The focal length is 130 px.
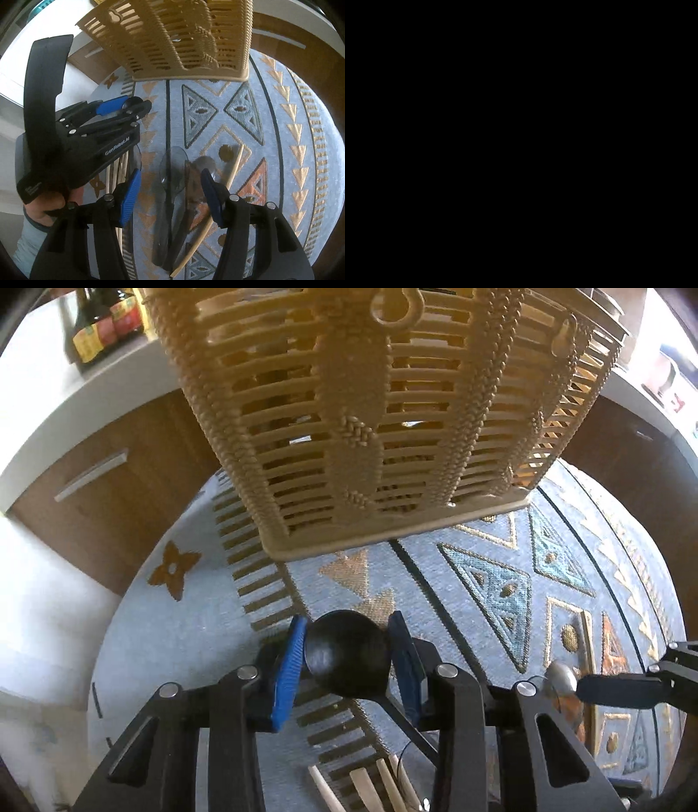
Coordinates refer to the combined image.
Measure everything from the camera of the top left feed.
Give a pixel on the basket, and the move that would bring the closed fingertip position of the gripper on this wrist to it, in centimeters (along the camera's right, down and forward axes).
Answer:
(183, 41), offset (1.1, -13.7, -2.3)

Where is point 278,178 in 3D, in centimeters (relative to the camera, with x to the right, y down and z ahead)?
(11.5, 4.1, 10.5)

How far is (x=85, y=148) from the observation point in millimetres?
79

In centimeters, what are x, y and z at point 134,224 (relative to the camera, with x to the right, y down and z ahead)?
(-5.1, 11.4, 14.8)

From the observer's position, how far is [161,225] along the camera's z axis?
13.7 centimetres

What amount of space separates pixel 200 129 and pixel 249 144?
2.28 inches

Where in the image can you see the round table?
(302, 150)

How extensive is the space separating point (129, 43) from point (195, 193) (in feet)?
0.610

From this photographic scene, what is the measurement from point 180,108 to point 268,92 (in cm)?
11.9

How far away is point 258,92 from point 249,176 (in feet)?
0.337

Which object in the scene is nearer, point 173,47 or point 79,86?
point 173,47

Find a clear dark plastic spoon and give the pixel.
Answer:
(173, 170)

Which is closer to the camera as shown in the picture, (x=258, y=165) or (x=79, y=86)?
(x=258, y=165)

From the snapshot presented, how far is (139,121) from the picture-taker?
7.12 inches

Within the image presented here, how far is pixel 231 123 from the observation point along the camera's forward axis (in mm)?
137

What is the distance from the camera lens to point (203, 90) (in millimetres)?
157

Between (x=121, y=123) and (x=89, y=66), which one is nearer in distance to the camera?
(x=121, y=123)

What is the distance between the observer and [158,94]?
181mm

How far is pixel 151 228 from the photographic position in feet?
0.459

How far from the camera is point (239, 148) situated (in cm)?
12.8

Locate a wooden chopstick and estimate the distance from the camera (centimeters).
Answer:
[205,229], 11.8 centimeters
